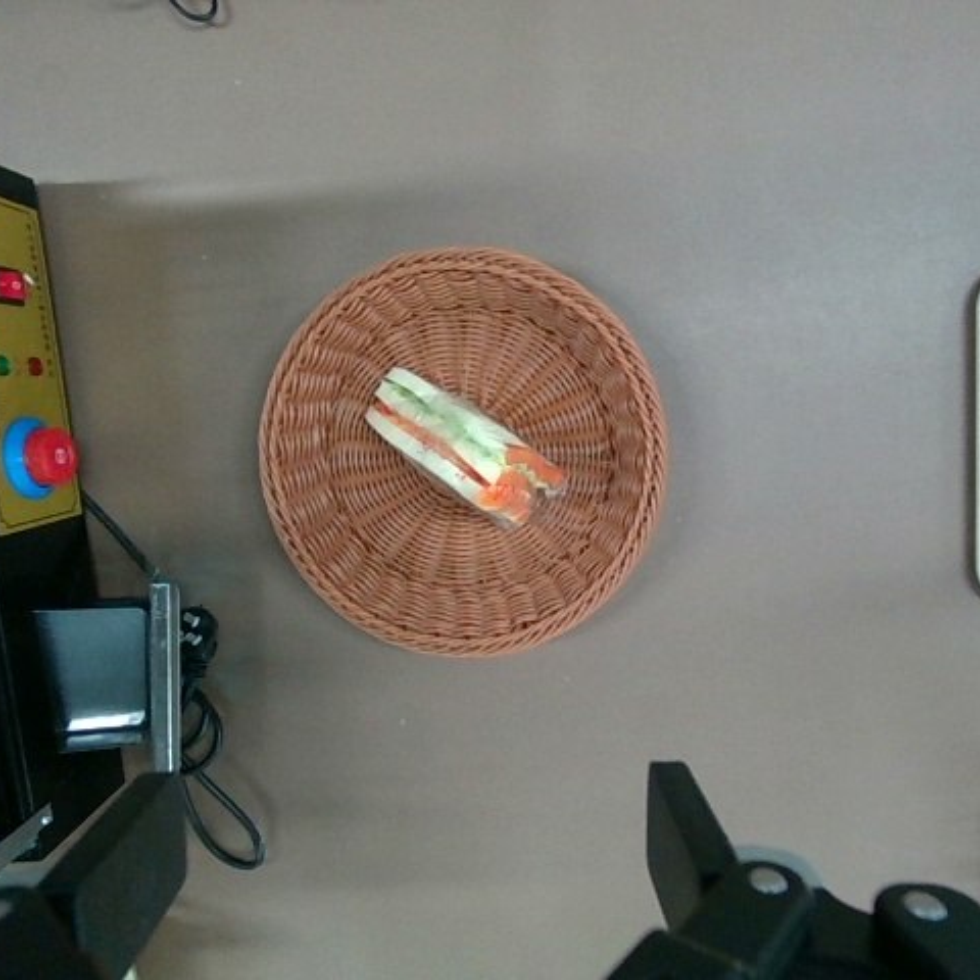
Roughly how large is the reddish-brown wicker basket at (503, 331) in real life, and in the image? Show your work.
Physical size ~ 29.2 cm
Edges: (463, 250), (463, 654)
Size in pixels = 654 - 250 = 404 px
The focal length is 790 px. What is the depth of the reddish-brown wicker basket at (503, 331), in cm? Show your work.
Depth = focal length * physical size / size in pixels = 790 * 29.2 / 404 = 57.1 cm
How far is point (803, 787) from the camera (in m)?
0.656
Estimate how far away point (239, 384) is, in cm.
61.9
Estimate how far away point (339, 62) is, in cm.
58.4
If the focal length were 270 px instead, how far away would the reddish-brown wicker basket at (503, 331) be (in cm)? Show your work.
Depth = focal length * physical size / size in pixels = 270 * 29.2 / 404 = 19.5 cm
